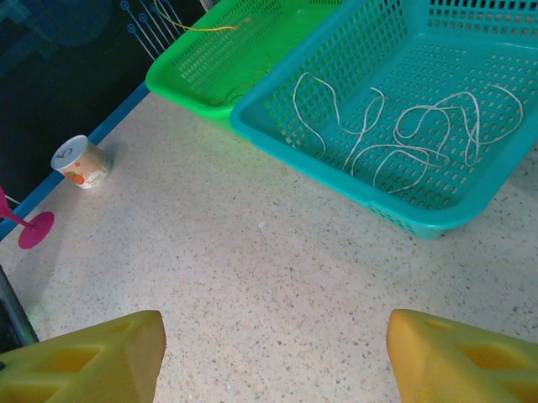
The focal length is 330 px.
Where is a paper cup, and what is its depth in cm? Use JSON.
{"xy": [77, 159], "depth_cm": 53.2}
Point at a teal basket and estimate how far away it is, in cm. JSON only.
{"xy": [419, 50], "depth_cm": 45.3}
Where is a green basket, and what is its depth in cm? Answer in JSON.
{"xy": [204, 73], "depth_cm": 57.9}
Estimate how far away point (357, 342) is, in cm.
28.7
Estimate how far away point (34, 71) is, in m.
0.609
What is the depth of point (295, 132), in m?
0.408
